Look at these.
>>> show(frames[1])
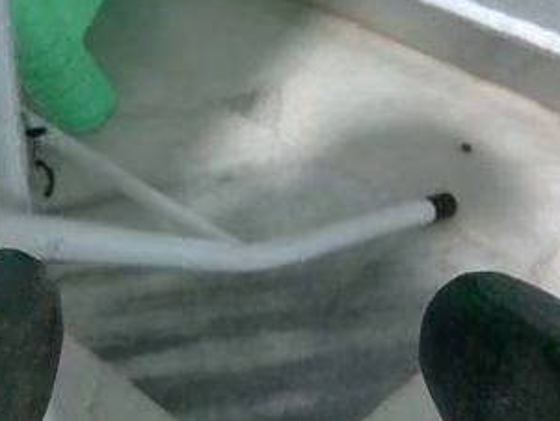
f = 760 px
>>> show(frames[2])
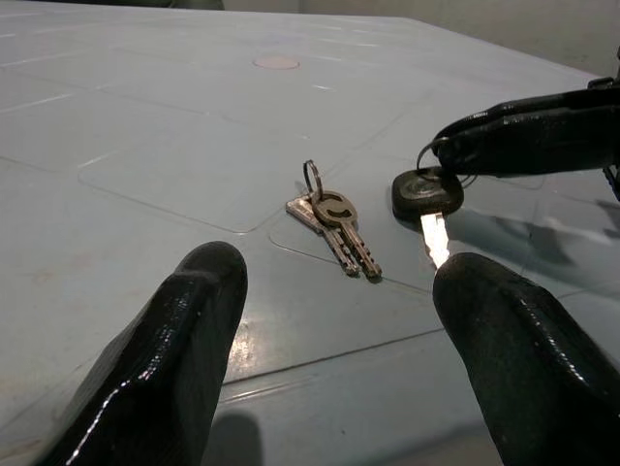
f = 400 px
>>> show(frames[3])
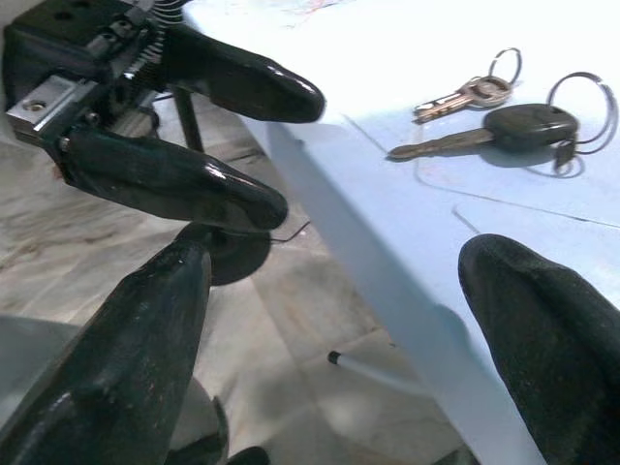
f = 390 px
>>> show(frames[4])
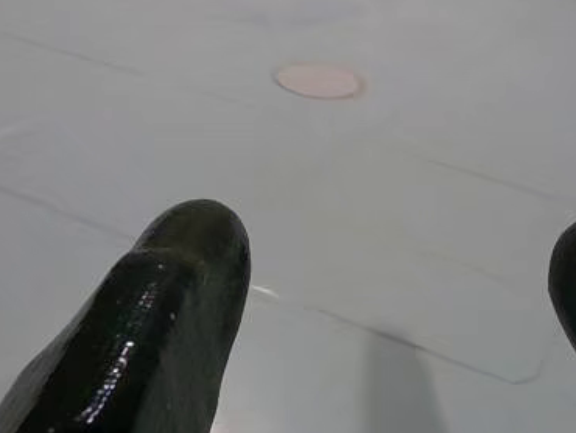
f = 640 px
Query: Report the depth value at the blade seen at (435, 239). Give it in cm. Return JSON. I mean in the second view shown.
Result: {"value_cm": 19.3}
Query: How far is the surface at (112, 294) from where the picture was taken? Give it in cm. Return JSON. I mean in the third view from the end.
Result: {"value_cm": 14.8}
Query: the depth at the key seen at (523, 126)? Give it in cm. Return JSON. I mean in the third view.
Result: {"value_cm": 16.9}
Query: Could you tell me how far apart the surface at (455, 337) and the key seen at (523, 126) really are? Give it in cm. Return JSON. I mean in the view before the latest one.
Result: {"value_cm": 10.7}
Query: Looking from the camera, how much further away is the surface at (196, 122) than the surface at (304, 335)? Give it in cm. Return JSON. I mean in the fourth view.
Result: {"value_cm": 12.1}
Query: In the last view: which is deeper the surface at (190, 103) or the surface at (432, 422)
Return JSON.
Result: {"value": "surface at (190, 103)"}
